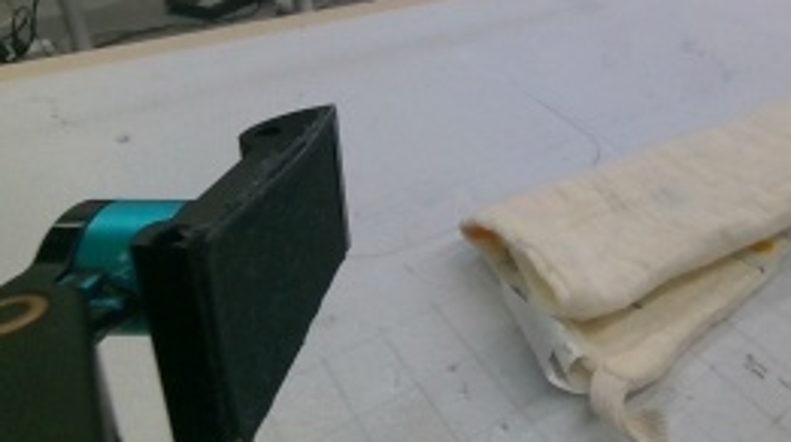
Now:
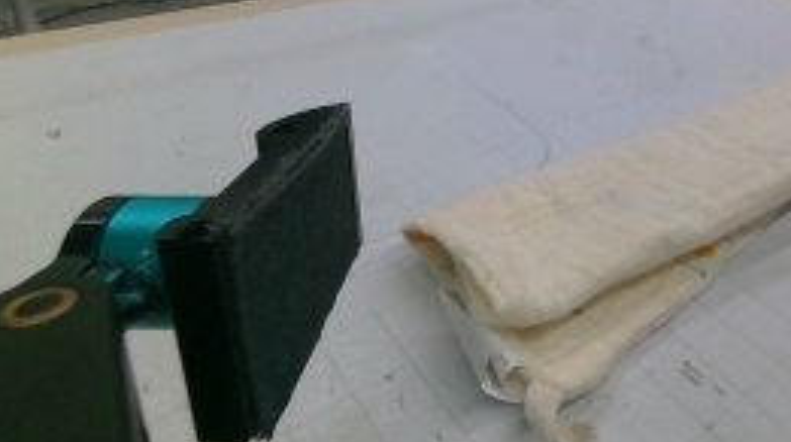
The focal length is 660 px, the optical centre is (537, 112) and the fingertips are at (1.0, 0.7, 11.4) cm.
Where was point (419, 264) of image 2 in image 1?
[478, 260]
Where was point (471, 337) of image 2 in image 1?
[534, 329]
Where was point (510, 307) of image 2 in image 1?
[573, 298]
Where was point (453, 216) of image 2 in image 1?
[511, 212]
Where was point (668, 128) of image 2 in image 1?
[719, 127]
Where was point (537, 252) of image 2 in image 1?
[595, 246]
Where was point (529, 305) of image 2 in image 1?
[591, 296]
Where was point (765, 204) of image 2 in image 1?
out of view
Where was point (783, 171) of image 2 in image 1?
out of view
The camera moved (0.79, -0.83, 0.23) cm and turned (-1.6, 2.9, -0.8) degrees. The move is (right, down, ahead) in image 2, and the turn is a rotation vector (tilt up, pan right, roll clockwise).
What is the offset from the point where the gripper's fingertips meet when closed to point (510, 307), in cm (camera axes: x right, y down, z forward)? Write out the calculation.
Same point in image 1: (573, 298)
Lens distortion: small
Corrected for the turn = (573, 298) rotated by (1.6, -2.9, 0.8) degrees = (537, 278)
Disparity in y = 278 - 307 = -29 px
Pixels from centre = 278 - 112 = 166 px
Depth = (focal length · move down - pixels from centre · move ahead) / disparity = (660 · (-0.83) - 166 · 0.23) / (-29) = (-547.8 - 38.18) / (-29) = -585.98 / (-29) = 20.2 cm
Right of the camera = (x - centre x) · depth / focal length = (510 - 537) · 20.2 / 660 = -0.8 cm
Down from the camera = (y - centre y) · depth / focal length = (307 - 112) · 20.2 / 660 = 6.0 cm
Offset = (right, down, depth) - fingertips = (-0.8, 6.0, 20.2) - (1.0, 0.7, 11.4) = (-1.8, 5.3, 8.8) cm
If I closed now, would that point be between the fingertips? no
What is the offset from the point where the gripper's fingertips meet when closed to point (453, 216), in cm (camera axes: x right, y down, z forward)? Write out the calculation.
Same point in image 1: (511, 212)
Lens distortion: small
Corrected for the turn = (511, 212) rotated by (1.6, -2.9, 0.8) degrees = (476, 193)
Disparity in x = 476 - 453 = 23 px
Pixels from centre = 476 - 537 = -61 px
Depth = (focal length · move right - pixels from centre · move ahead) / disparity = (660 · 0.79 - (-61) · 0.23) / 23 = (521.4 - (-14.03)) / 23 = 535.43 / 23 = 23.3 cm
Right of the camera = (x - centre x) · depth / focal length = (453 - 537) · 23.3 / 660 = -3.0 cm
Down from the camera = (y - centre y) · depth / focal length = (216 - 112) · 23.3 / 660 = 3.7 cm
Offset = (right, down, depth) - fingertips = (-3.0, 3.7, 23.3) - (1.0, 0.7, 11.4) = (-4.0, 3.0, 11.9) cm
If I closed now, would that point be between the fingertips? no
